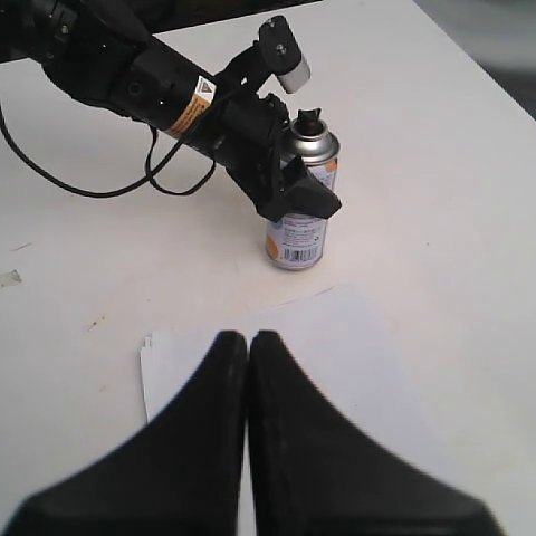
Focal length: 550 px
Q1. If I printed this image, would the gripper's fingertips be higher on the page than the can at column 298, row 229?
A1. no

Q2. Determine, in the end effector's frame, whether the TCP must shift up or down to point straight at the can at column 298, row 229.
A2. down

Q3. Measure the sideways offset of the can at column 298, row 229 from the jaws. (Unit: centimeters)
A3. right 5.5

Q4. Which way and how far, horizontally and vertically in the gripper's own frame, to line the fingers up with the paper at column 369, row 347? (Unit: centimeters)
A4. right 11.6, down 18.1

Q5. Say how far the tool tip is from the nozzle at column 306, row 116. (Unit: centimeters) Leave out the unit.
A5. 36.8

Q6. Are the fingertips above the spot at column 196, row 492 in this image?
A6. yes

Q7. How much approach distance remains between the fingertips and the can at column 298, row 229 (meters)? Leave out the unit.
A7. 0.367

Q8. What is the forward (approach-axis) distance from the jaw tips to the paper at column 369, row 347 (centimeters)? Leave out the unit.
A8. 32.2

